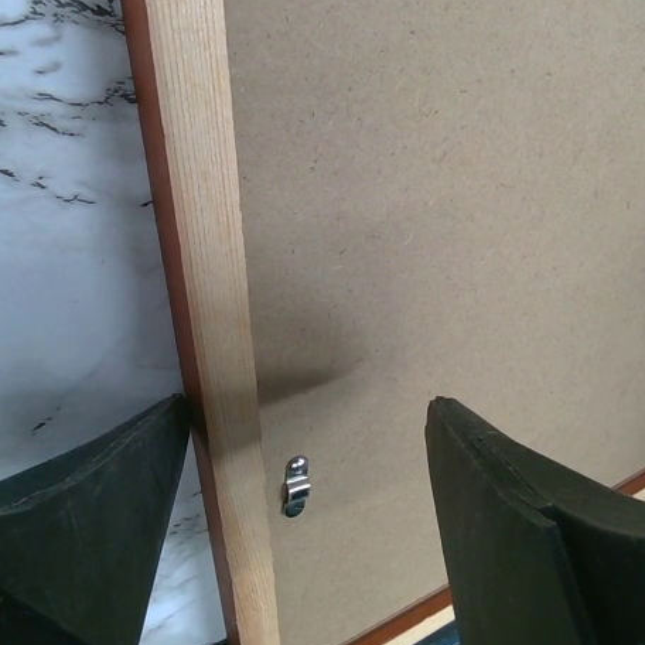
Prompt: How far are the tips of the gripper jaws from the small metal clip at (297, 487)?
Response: 4.4 cm from the fingertips.

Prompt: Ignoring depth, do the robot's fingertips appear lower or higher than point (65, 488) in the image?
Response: In the image, the robot's fingertips appear higher than point (65, 488).

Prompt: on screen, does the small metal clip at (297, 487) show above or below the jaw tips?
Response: The small metal clip at (297, 487) appears below the jaw tips in the image.

